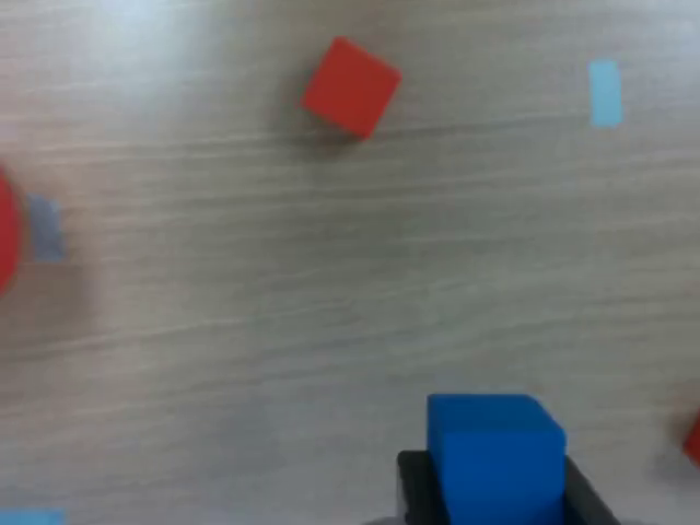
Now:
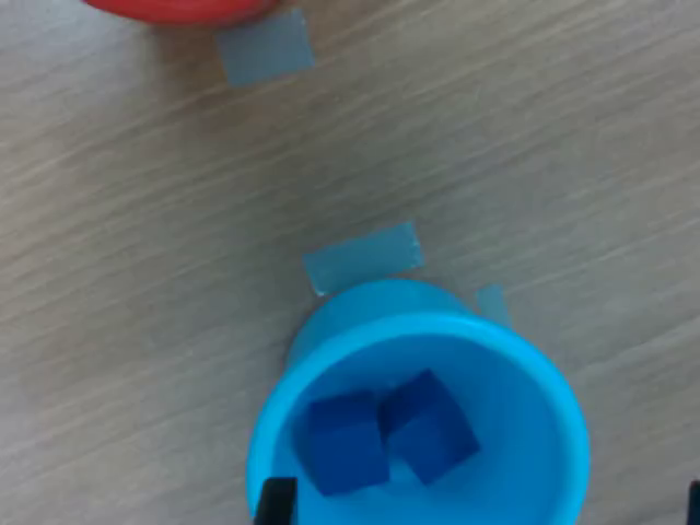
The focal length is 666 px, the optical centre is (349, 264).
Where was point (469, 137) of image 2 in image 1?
[120, 460]
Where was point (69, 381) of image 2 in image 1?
out of view
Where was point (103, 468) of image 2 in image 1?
out of view
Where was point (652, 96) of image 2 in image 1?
[286, 467]
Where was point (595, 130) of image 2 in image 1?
[233, 481]
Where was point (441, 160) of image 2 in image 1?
[92, 472]
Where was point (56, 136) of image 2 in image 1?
out of view
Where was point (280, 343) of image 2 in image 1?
out of view
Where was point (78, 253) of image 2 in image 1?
out of view
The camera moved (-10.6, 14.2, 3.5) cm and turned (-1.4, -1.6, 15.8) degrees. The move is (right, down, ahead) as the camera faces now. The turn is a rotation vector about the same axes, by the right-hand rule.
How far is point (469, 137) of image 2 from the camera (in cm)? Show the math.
Same point in image 1: (120, 460)
Lens distortion: small
Corrected for the turn = (120, 460) rotated by (1.4, 1.6, -15.8) degrees = (201, 493)
Shift in y = 493 - 137 = 356 px
Pixels from centre = 493 - 264 = 229 px
Depth = (focal length * move down - pixels from centre * move ahead) / shift = (666 * 14.2 - 229 * 3.5) / 356 = (9457.2 - 801.5) / 356 = 8655.7 / 356 = 24.3 cm
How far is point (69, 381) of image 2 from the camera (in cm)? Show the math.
Same point in image 1: out of view, so can't triangulate
Estimated depth: about 26.0 cm
